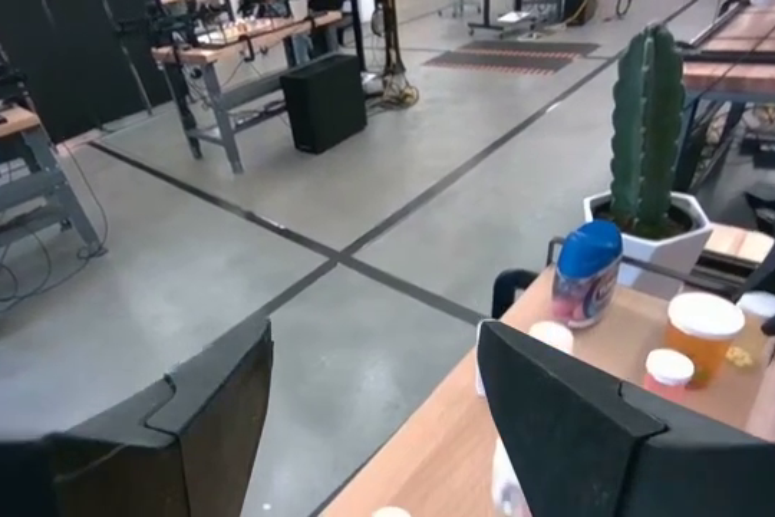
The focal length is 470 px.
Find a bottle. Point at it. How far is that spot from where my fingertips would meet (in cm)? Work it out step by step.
Where the fingertips would meet: pixel (386, 343), depth ≈ 11.0 cm
Bottle: pixel (590, 253), depth ≈ 38.9 cm
Forward = object depth − fingertip depth = 38.9 − 11.0 = 27.9 cm
Right of the fingertips ≈ 19.9 cm
Down from the fingertips ≈ -2.7 cm
Total distance = √(forward² + right² + down²) = √(27.9² + 19.9² + (-2.7)²) = 34.4 cm
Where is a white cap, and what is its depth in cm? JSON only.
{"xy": [705, 315], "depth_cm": 34.0}
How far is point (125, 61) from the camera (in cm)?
439.0
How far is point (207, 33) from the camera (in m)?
3.078
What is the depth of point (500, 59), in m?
4.536
